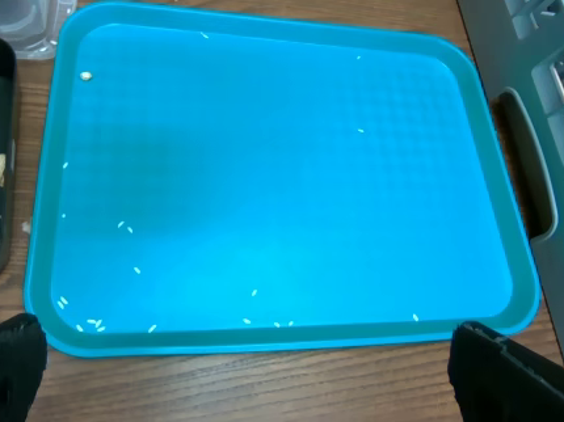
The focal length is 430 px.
Which half of the frame is the worse place to drop a tool that must not touch the part of the grey dish rack at pixel <558, 7>, left or right?
right

Which border of the frame, right or left, lies furthest from the grey dish rack at pixel <558, 7>?
left

